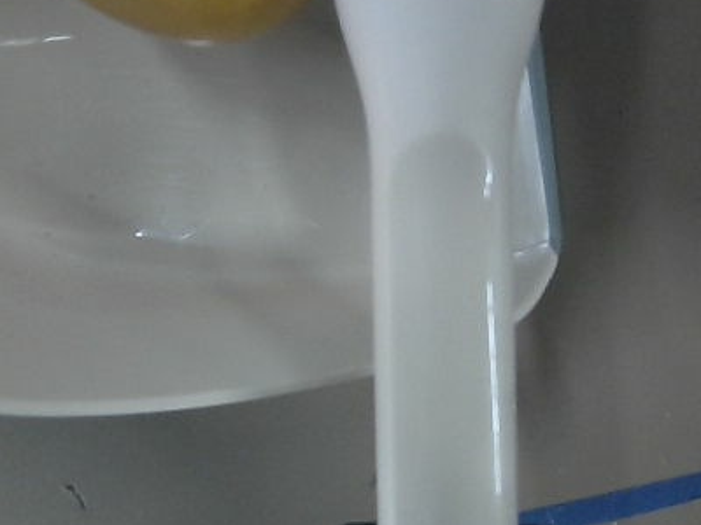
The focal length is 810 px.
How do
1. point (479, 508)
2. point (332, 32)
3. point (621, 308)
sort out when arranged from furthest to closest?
point (621, 308), point (332, 32), point (479, 508)

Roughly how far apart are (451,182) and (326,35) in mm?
68

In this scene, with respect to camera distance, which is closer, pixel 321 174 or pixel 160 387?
pixel 321 174

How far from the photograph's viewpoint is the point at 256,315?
0.203 metres

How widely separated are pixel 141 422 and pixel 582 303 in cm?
12.1

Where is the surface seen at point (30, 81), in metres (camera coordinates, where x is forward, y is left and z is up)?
(0.187, 0.072, 0.041)

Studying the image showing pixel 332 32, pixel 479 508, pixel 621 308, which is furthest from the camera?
pixel 621 308

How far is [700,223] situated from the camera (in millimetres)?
194

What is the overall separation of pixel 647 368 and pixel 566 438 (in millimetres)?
29

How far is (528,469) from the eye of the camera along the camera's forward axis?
223 millimetres

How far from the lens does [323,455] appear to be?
0.732 ft

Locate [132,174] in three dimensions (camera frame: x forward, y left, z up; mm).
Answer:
(195, 51, 21)

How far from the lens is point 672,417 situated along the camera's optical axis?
21.5cm

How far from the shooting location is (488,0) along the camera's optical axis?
128 mm

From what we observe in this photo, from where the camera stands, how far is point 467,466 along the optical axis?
0.128 m

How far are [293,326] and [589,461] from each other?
0.298 ft

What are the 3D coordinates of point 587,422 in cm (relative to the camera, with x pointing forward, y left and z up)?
(21.6, -6.4, -4.3)

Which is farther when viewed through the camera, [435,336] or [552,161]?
[552,161]

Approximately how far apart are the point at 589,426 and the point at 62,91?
0.157m

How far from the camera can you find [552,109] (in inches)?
7.29

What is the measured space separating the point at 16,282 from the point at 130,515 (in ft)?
0.249

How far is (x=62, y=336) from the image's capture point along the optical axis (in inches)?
8.22

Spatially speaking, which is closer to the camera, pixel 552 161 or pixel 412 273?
pixel 412 273
